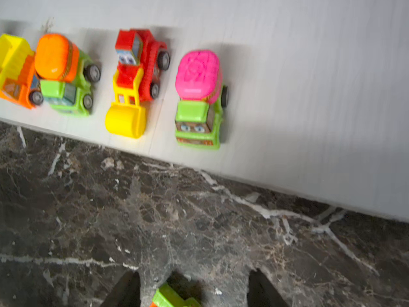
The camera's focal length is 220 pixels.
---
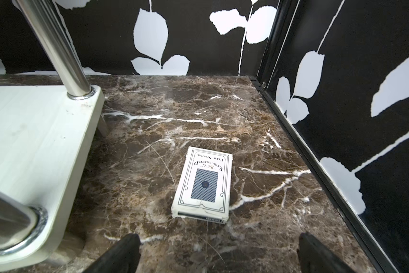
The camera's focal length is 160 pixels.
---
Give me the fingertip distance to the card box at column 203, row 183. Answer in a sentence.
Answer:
The gap between the jaw tips and the card box at column 203, row 183 is about 10.8 cm.
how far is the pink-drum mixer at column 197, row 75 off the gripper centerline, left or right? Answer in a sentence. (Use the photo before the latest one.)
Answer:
The side-to-side move that centers the gripper on the pink-drum mixer at column 197, row 75 is 0.3 cm to the right.
